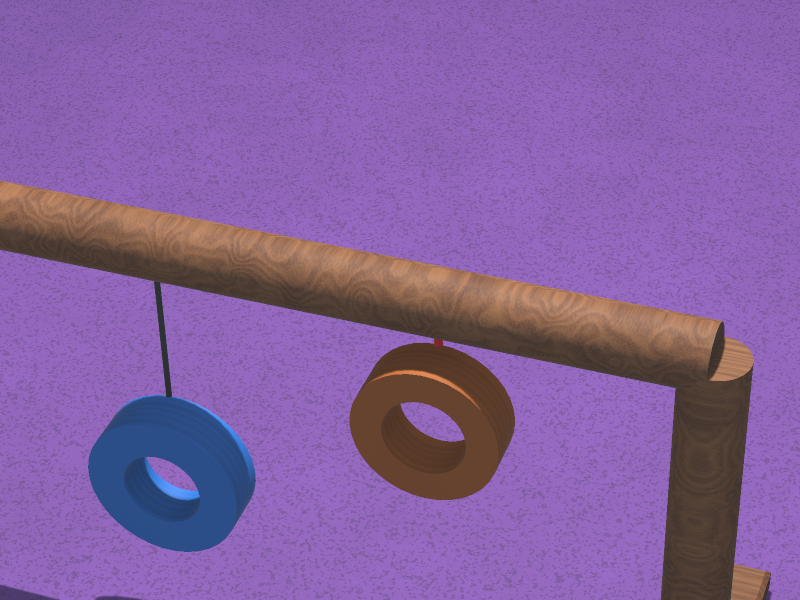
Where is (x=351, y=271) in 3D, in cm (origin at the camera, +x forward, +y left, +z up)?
(75.7, 1.7, 1.0)

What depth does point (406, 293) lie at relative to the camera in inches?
29.54

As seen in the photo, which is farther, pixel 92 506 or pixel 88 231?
pixel 92 506

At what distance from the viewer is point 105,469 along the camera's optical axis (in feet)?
2.76

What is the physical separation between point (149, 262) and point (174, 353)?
25.1 cm

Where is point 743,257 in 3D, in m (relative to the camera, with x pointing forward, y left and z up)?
(1.081, -0.171, 0.021)

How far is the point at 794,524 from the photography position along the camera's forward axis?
92.3cm

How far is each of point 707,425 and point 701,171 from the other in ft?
1.41

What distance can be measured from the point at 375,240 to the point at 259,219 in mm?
63

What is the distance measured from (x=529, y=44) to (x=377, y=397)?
528 mm

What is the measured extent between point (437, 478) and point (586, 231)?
346mm

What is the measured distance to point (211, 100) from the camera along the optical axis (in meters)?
1.21

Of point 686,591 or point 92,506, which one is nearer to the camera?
point 686,591

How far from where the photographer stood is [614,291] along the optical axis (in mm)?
1061

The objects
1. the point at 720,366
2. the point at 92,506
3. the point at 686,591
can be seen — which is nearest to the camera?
the point at 720,366

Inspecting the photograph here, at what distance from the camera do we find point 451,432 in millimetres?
976

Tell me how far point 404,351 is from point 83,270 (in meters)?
0.35

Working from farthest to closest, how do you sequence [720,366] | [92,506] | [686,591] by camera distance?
[92,506] → [686,591] → [720,366]

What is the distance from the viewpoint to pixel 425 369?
2.490ft

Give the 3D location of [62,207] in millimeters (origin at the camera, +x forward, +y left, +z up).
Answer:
(791, 123, 34)

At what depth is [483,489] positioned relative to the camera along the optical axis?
94.5 centimetres

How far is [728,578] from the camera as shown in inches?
30.72

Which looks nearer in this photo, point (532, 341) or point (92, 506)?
point (532, 341)
